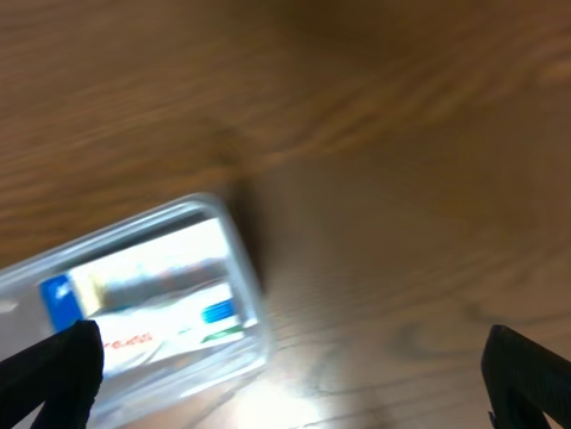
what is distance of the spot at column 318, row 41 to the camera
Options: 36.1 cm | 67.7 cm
36.1 cm
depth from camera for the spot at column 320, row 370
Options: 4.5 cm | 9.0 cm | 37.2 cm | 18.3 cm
37.2 cm
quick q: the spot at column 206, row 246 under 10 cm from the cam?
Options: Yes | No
No
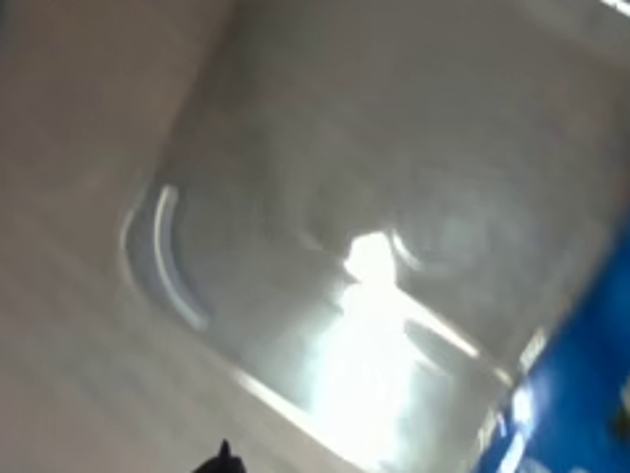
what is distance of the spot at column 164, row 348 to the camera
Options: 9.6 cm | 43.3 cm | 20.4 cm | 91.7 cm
20.4 cm
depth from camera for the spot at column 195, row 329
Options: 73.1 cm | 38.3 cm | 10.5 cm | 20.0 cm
20.0 cm
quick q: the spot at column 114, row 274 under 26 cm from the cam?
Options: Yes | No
Yes
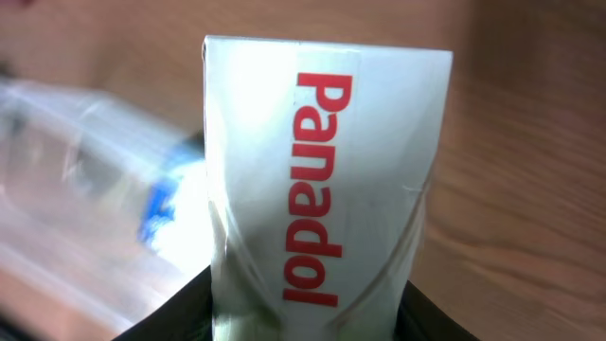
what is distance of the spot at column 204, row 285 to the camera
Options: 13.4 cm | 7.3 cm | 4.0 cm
7.3 cm
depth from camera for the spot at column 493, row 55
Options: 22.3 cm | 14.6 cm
22.3 cm
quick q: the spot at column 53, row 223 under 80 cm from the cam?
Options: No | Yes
Yes
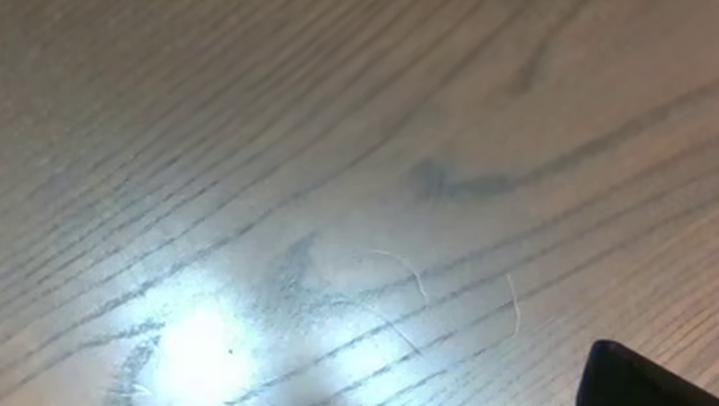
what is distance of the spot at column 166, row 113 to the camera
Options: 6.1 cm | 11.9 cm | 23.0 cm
23.0 cm
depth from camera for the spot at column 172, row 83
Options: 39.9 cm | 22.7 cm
22.7 cm
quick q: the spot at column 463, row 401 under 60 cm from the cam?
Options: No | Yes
Yes
